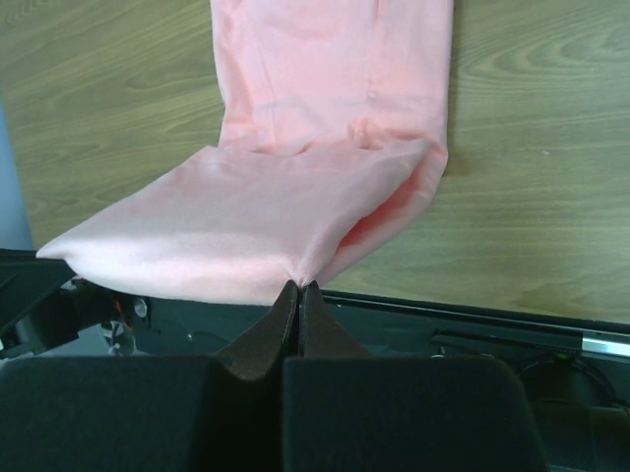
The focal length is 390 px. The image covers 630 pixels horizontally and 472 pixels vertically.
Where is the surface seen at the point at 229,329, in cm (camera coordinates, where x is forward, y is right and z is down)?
(47.8, -10.9, 11.4)

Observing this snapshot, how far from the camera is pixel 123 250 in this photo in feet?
0.738

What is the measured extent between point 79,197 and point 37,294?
39.9 cm

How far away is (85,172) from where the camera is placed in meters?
0.577

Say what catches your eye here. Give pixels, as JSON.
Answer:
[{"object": "cloth", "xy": [256, 231]}]

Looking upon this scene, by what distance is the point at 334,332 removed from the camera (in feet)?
0.305

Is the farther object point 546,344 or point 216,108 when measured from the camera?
point 216,108

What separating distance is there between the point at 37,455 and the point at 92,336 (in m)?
0.770

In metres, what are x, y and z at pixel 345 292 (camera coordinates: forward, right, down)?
(0.389, 0.027, 0.055)

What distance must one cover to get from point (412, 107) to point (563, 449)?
0.784 ft

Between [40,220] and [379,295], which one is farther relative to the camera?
[40,220]

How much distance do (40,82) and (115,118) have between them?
191 millimetres

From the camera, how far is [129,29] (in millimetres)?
463

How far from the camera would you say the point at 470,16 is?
0.278 metres

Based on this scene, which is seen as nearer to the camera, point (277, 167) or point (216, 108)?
point (277, 167)

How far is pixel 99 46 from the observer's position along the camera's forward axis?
0.499 meters

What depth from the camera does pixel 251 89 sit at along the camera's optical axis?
0.378 meters

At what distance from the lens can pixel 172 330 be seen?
1.767 ft
